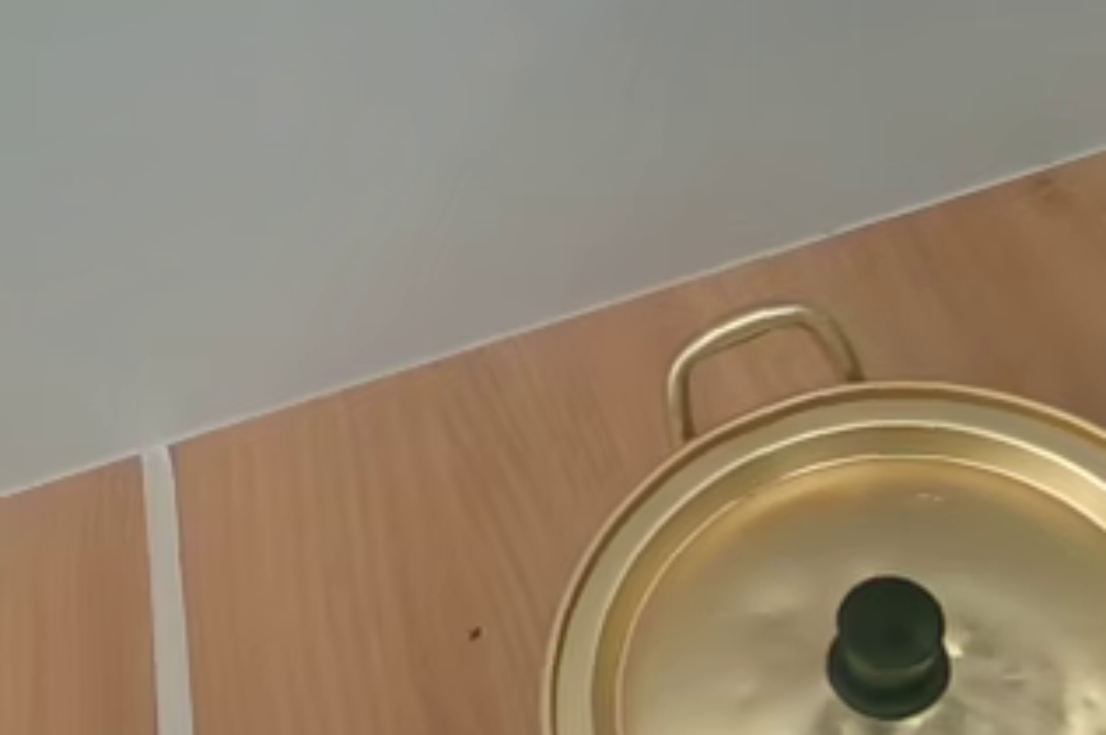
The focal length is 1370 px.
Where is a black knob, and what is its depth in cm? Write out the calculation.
Location: (887, 656)
Endpoints: (831, 649), (943, 649)
Size in pixels = 943 - 831 = 112 px
Actual size ≈ 2.4 cm
Distance = focal length * actual size / size in pixels = 1370 * 2.4 / 112 = 29.4 cm
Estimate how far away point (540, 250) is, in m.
0.475
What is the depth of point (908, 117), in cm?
45.6
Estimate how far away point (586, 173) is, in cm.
45.0
